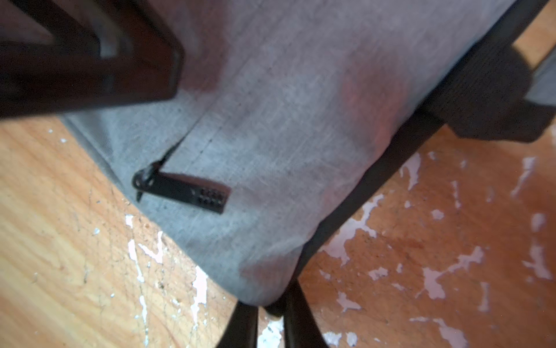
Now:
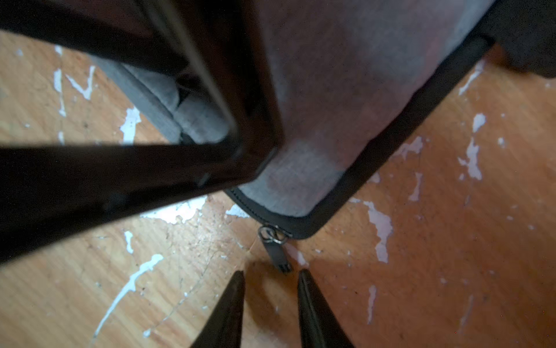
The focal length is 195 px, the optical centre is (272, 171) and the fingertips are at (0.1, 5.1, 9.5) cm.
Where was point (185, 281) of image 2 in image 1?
out of view
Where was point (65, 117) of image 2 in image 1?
[143, 282]
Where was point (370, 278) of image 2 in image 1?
out of view
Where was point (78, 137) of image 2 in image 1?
[156, 298]
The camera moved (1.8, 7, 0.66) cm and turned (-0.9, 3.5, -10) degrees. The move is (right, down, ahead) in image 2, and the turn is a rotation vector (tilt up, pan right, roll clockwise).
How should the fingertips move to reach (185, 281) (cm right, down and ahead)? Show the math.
Same point in image 1: out of view, so can't triangulate
Depth ≈ 10.1 cm
Right of the camera ≈ -4.5 cm
Down from the camera ≈ 5.3 cm
Offset = (right, down, depth) - fingertips = (-4.5, 5.3, 10.1) - (0.1, 5.1, 9.5) = (-4.6, 0.2, 0.6) cm
If I closed now, would that point be between the fingertips? maybe
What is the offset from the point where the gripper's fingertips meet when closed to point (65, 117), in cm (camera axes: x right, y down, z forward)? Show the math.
Same point in image 1: (143, 282)
Lens distortion: small, but non-square pixels can throw off triangulation
Depth ≈ 10.2 cm
Right of the camera ≈ -10.9 cm
Down from the camera ≈ -2.6 cm
Offset = (right, down, depth) - fingertips = (-10.9, -2.6, 10.2) - (0.1, 5.1, 9.5) = (-11.0, -7.7, 0.7) cm
If I closed now, would that point be between the fingertips? no
